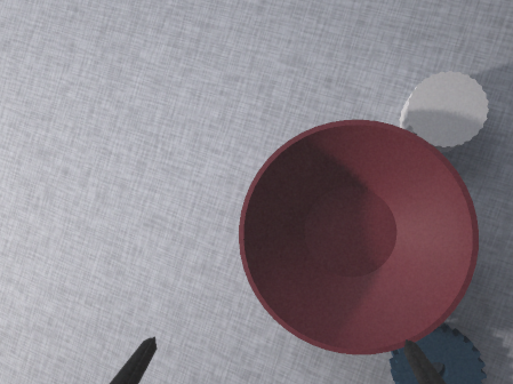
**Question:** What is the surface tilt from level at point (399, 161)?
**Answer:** 49°

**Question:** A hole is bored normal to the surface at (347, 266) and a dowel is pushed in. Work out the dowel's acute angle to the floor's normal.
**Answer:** 0°

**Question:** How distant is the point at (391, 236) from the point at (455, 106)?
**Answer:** 9.2 cm

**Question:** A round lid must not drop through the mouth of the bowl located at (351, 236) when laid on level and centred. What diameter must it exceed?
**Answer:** 13.3 cm

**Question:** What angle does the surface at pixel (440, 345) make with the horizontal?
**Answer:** 0°

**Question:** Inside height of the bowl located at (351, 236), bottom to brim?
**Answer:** 3.9 cm

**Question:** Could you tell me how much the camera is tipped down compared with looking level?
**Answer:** 74°

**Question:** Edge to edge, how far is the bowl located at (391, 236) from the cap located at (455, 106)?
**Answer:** 1.5 cm

